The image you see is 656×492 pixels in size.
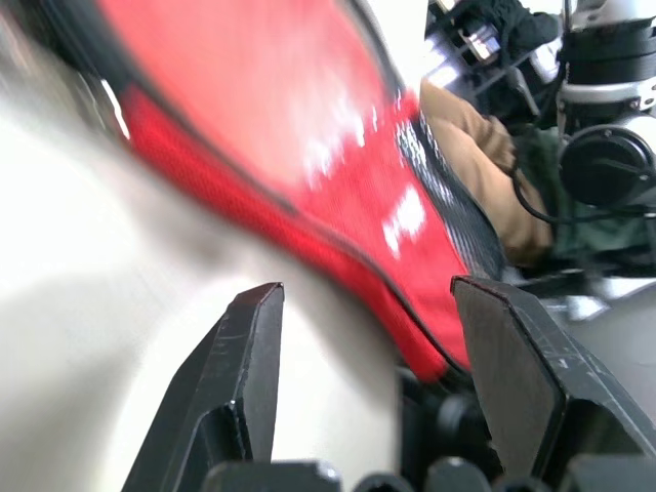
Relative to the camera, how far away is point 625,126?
266 millimetres

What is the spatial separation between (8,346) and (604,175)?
31.9 centimetres

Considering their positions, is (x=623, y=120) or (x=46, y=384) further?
(x=623, y=120)

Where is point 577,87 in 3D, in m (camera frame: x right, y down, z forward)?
(0.178, -0.114, 0.285)

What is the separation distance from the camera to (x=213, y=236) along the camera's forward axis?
0.13 meters

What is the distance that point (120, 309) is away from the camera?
10.6cm

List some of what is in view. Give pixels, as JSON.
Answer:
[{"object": "case", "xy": [309, 134]}]

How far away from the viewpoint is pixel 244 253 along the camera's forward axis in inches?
5.52

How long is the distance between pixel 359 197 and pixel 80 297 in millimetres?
108

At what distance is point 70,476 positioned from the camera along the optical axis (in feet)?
0.29

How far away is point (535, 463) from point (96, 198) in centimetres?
11.7

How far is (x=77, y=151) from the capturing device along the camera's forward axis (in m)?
0.11

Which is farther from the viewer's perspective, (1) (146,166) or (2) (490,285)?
(1) (146,166)

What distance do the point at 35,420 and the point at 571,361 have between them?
0.11 metres

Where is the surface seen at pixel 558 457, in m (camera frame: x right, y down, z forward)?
(0.036, 0.033, 0.062)

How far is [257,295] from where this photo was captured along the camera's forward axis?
0.300ft

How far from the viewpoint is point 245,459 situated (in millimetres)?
65

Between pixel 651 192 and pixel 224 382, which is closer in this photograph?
pixel 224 382
